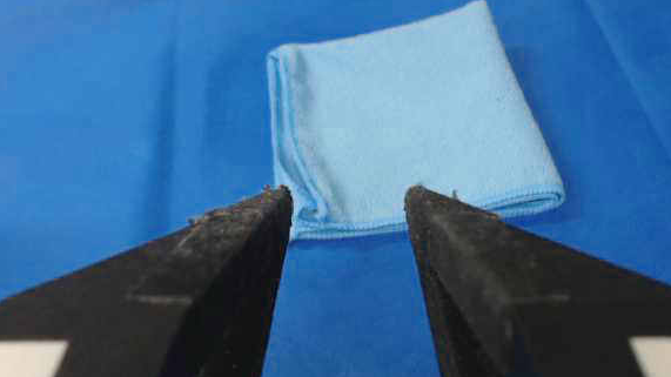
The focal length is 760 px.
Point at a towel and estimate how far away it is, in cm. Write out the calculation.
Pixel: (416, 103)
Edges: (274, 160), (525, 102)
Size in pixels = sqrt((525 - 274)^2 + (160 - 102)^2) = 258 px
Physical size: about 14.1 cm
Distance from the camera = focal length * physical size / size in pixels = 760 * 14.1 / 258 = 41.5 cm
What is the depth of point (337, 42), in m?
0.47
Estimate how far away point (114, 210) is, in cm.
41.0
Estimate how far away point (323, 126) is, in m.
0.43
